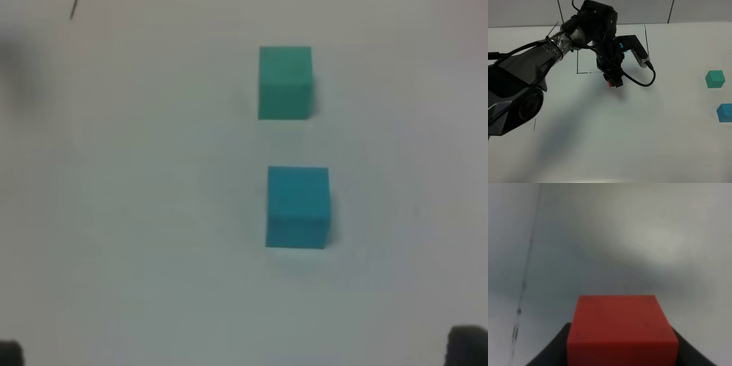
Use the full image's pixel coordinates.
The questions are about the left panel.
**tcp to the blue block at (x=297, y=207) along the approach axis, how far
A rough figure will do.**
Roughly 248 mm ahead of the tips.

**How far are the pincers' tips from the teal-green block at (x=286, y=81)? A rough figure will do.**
Something like 353 mm.

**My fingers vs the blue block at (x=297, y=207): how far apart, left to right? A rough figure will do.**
For the blue block at (x=297, y=207): 61 mm right.

